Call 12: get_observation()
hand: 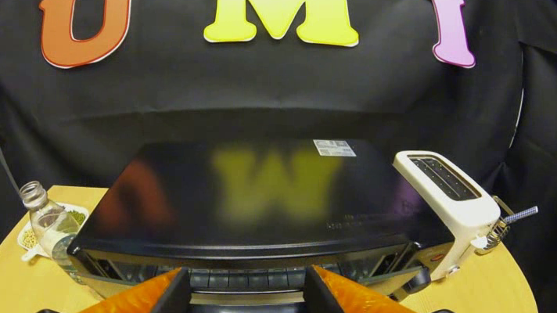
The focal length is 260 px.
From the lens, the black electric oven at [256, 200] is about 196 millimeters away.
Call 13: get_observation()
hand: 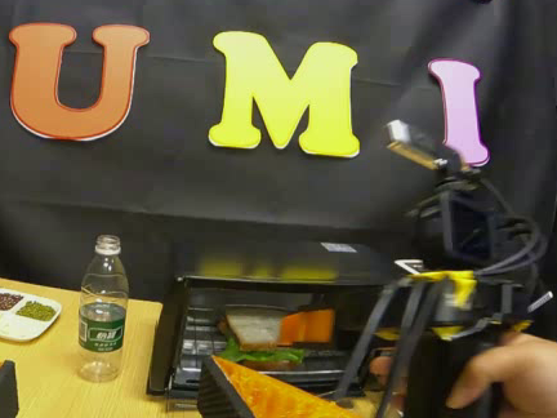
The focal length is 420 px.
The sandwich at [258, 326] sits 519 millimeters from the camera.
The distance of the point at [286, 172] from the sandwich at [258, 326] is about 454 millimeters.
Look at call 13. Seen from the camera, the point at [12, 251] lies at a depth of 743 millimeters.
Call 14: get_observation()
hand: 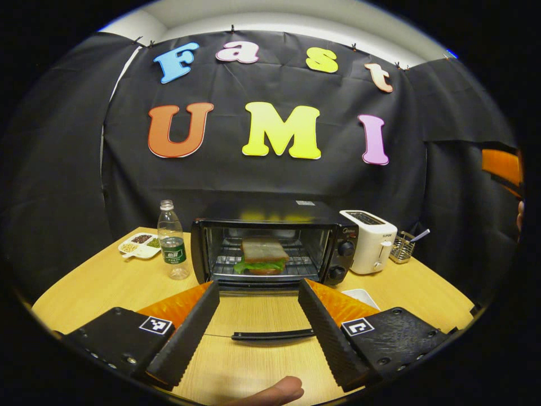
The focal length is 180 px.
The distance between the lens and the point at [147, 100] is 576 millimeters.
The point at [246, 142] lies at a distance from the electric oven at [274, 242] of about 502 millimeters.
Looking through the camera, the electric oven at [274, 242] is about 431 millimeters away.
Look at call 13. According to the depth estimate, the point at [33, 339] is 488 millimeters from the camera.
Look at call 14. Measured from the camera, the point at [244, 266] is 354 millimeters away.
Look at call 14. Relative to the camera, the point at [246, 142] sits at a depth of 714 millimeters.
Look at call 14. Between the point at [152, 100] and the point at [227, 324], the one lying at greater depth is the point at [152, 100].
